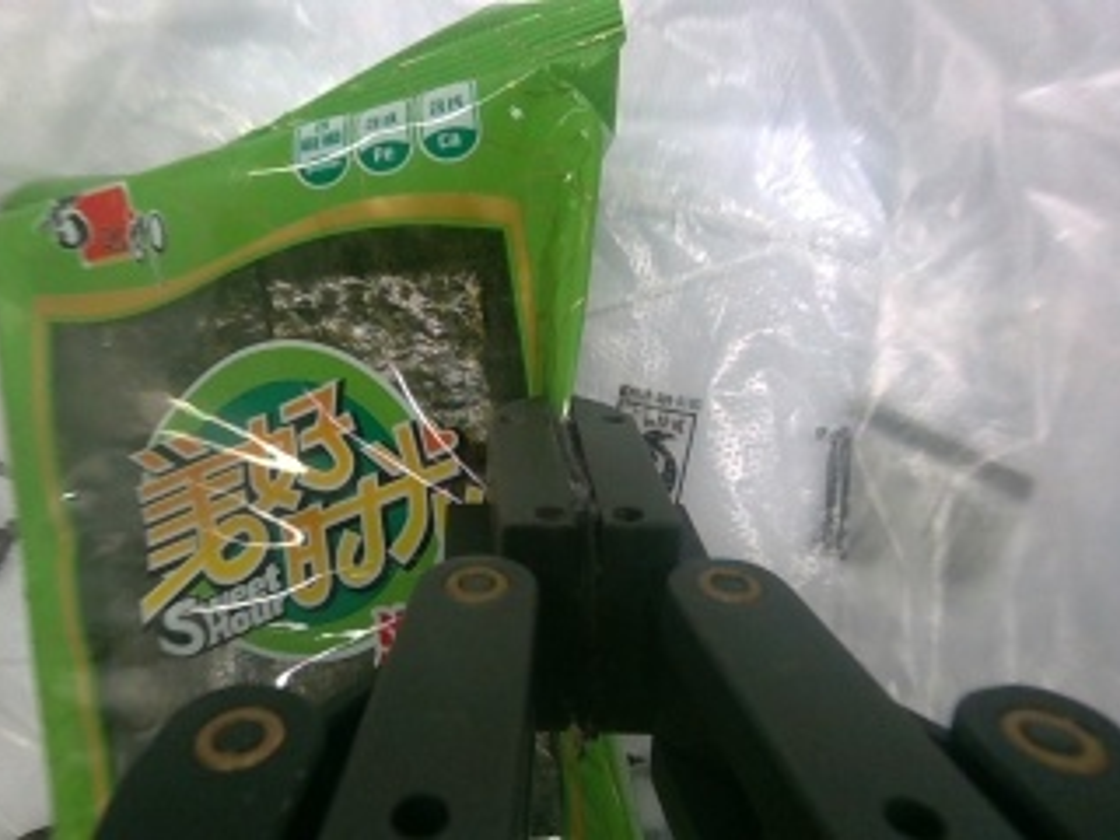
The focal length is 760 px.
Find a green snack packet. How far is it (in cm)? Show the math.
Location: (285, 302)
Opposite edges: (10, 456), (570, 387)
Span in the image = sqrt((570 - 10)^2 + (456 - 387)^2) = 564 px
Actual span: about 8.7 cm
Distance = focal length * actual span / span in the image = 760 * 8.7 / 564 = 11.7 cm
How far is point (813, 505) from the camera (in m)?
0.129
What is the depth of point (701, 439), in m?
0.135
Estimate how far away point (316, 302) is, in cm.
11.1
